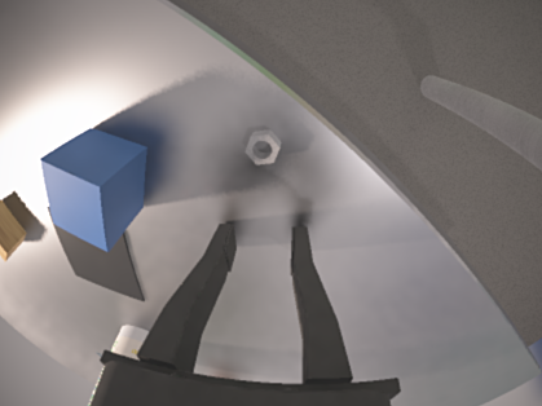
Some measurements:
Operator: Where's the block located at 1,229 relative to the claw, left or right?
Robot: Left
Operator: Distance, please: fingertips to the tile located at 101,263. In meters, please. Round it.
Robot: 0.14 m
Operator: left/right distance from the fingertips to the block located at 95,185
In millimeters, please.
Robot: 60 mm left
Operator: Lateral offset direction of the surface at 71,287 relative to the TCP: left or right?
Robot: Left
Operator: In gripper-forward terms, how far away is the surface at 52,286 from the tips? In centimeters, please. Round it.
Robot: 1 cm
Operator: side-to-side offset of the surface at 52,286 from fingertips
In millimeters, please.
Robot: 268 mm left
